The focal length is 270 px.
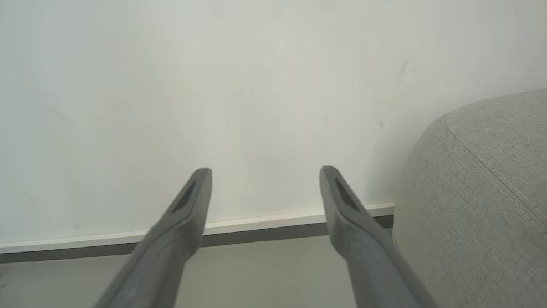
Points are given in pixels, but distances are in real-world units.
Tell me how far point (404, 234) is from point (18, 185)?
2.477 feet

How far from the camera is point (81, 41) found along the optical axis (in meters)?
0.403

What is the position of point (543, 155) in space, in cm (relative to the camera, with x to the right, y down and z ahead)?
(21.9, 0.2, 21.3)

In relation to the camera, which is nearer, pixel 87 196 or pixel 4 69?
pixel 4 69

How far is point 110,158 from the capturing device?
1.710 ft

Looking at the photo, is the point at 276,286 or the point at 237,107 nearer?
the point at 237,107

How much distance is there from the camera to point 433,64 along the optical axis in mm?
397

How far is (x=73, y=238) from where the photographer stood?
0.657 m

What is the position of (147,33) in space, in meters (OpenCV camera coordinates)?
(-0.185, -0.177, 0.392)

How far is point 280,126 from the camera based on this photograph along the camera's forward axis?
1.533 ft

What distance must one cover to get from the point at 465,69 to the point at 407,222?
0.246m

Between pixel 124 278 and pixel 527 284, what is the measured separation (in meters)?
0.243

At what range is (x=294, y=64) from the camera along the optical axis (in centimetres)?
40.7

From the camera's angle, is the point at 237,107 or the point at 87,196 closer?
the point at 237,107

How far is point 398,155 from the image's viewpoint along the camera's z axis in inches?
19.21

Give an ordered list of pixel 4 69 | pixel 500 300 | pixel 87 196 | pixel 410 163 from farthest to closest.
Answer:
pixel 87 196, pixel 4 69, pixel 410 163, pixel 500 300

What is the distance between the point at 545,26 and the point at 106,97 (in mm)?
672

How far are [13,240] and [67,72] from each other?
0.536 m

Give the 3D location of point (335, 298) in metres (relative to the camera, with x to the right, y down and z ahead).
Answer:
(0.109, 0.254, 0.483)

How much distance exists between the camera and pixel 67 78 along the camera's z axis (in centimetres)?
43.5

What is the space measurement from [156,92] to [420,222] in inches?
16.80

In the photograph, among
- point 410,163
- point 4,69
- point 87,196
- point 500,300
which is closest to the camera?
point 500,300

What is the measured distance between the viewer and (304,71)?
413mm
